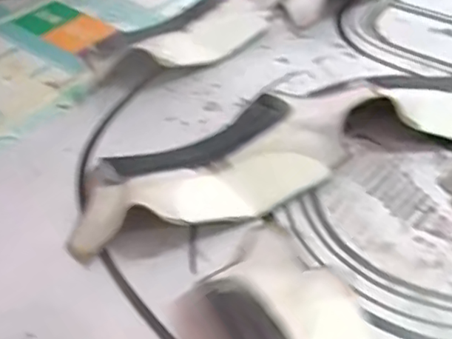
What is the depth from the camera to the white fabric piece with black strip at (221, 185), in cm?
59.1
